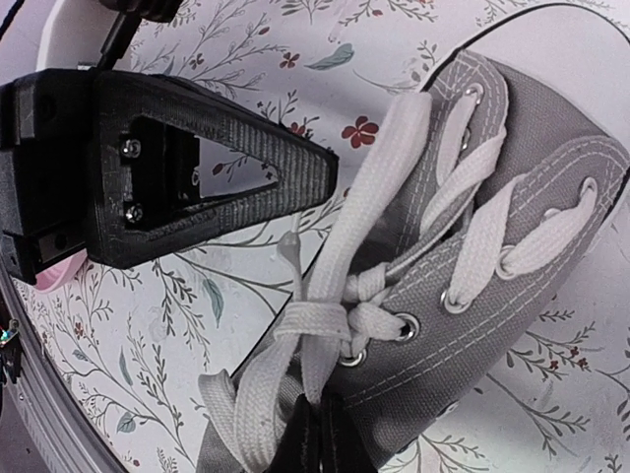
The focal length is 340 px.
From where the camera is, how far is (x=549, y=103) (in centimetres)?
7.8

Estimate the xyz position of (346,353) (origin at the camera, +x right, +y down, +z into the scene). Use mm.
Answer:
(8, 31, 84)

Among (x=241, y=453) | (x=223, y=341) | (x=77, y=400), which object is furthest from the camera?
(x=77, y=400)

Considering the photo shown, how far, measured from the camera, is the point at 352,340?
0.08 m

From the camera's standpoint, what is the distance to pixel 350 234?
83 millimetres

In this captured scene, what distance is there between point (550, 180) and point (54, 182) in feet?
0.47

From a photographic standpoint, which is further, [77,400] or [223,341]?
[77,400]

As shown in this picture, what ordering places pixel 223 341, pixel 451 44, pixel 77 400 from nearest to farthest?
pixel 451 44 < pixel 223 341 < pixel 77 400

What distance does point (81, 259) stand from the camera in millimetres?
215

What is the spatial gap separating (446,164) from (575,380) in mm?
103

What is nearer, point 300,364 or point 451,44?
point 300,364

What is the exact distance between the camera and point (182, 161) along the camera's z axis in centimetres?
11.5

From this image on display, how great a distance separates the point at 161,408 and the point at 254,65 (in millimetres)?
224

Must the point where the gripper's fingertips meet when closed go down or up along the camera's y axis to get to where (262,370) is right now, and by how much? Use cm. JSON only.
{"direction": "up", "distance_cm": 2.0}

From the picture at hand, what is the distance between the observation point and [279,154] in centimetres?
9.4

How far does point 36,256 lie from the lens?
0.08 meters

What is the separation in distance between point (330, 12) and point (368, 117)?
8.2cm

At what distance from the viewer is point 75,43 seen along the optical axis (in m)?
0.09

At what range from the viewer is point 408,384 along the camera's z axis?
3.13 inches

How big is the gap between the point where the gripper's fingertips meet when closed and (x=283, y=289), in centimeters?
7.0

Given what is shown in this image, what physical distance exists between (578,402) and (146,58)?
1.228 feet

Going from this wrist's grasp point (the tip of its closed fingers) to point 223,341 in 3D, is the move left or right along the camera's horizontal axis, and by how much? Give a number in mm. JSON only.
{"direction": "left", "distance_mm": 50}

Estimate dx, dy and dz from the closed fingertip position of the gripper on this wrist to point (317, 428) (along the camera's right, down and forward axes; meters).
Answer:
(-0.001, -0.004, -0.019)

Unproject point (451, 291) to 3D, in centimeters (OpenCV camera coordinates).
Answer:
(3.3, 1.4, 7.6)

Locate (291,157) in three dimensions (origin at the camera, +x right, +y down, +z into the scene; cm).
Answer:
(-0.7, -2.2, 9.5)

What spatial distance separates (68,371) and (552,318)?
359mm

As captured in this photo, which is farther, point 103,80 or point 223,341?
point 223,341
